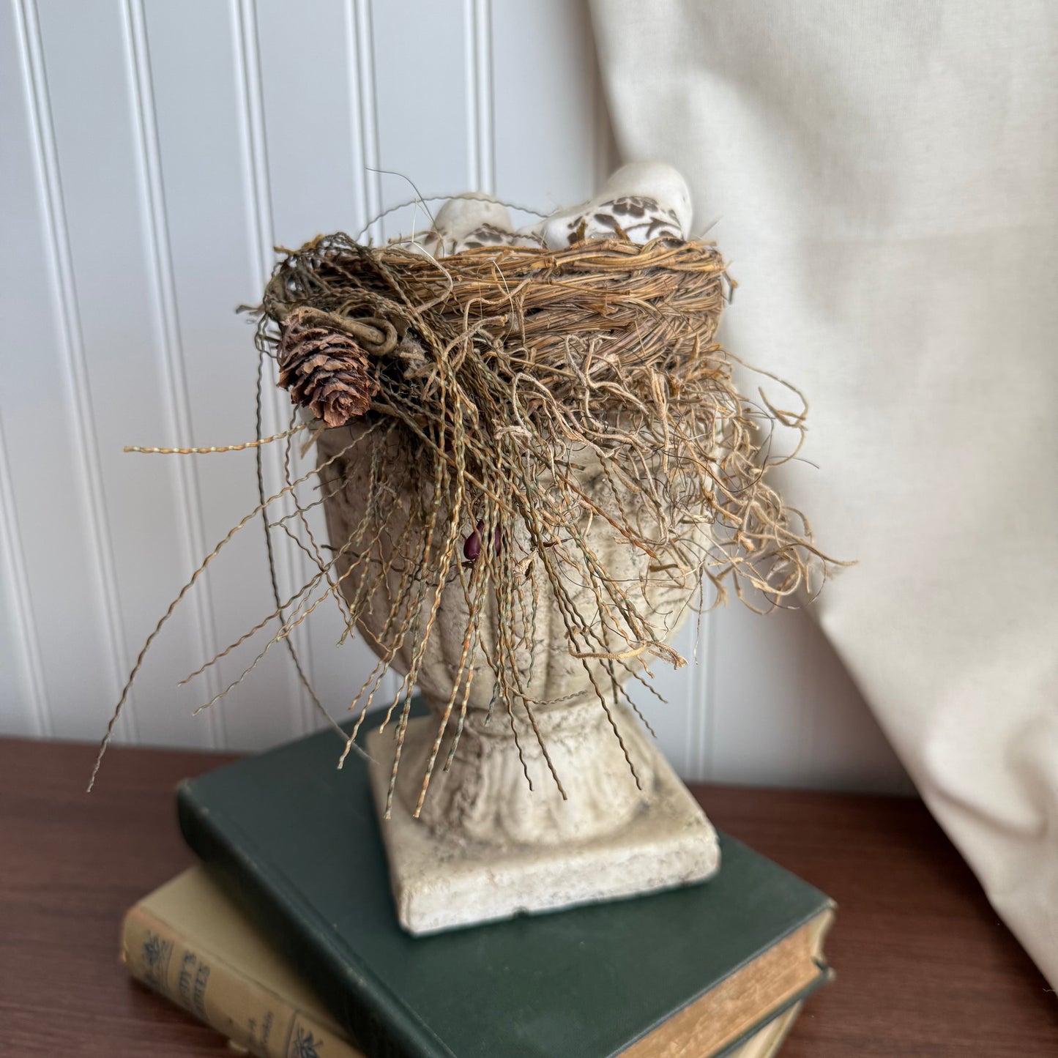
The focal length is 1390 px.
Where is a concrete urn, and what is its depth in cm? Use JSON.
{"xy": [498, 753], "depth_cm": 50.8}
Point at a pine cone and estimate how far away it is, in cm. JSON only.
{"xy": [323, 370], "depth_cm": 40.1}
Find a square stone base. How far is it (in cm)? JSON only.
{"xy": [537, 870], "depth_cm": 49.2}
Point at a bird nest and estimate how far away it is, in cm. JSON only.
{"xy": [531, 440], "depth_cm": 40.8}
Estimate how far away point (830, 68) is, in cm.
52.4
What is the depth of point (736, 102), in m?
0.544
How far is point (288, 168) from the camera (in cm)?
61.1
